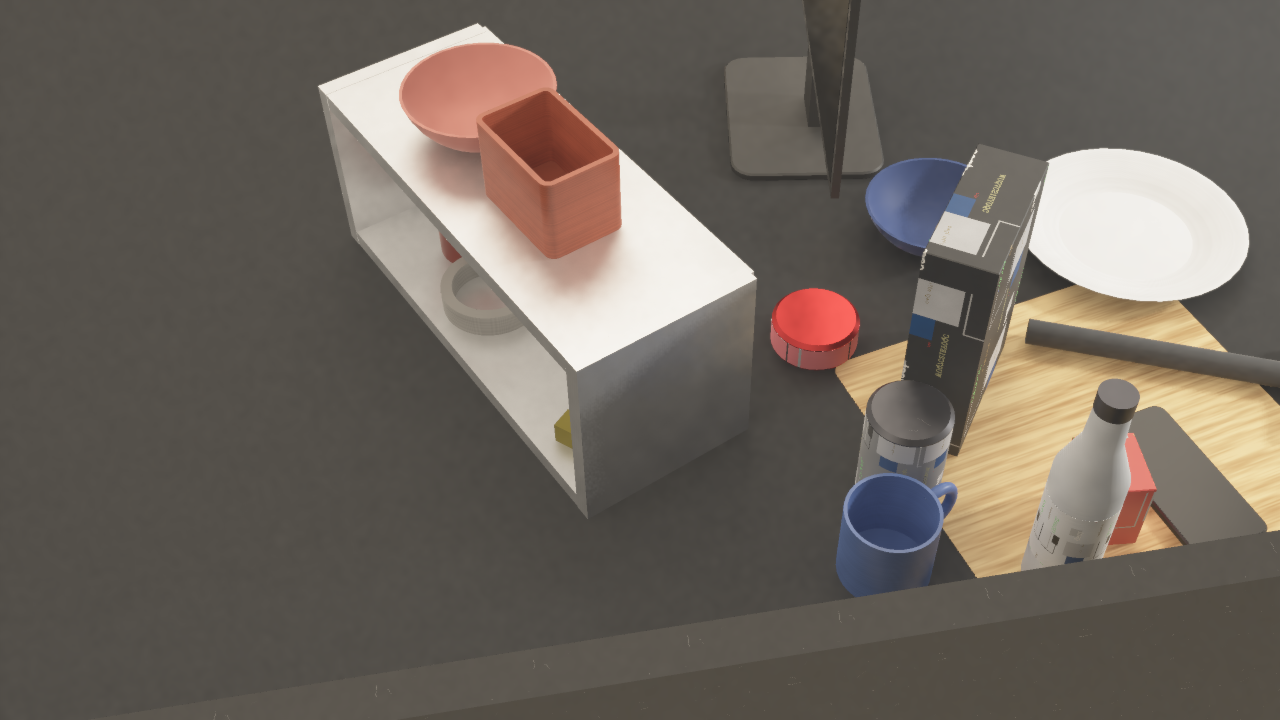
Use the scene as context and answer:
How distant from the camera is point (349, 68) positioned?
1.722m

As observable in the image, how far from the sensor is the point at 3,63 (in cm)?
174.2

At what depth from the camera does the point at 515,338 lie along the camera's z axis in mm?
1385

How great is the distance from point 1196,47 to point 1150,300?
1.601 ft

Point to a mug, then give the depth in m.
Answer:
(894, 526), 1.233 m

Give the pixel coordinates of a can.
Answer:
[906,432]

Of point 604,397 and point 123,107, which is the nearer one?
point 604,397

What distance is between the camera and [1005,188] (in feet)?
3.923

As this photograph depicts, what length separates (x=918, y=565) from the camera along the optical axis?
3.779 ft

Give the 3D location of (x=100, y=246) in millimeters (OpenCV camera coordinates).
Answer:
(-575, -121, 1512)

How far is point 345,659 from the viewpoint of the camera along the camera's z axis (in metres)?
1.164

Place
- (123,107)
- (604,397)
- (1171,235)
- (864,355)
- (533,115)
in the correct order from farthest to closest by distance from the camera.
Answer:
(123,107) → (1171,235) → (864,355) → (533,115) → (604,397)

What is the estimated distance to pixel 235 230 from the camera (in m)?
1.526

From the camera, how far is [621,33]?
176.1 cm

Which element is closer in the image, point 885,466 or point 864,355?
point 885,466

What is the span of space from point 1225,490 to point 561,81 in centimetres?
87.8

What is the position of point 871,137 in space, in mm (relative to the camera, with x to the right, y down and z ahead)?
(261, -251, 1597)

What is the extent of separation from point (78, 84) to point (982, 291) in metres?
1.142

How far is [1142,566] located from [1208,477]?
0.786 m
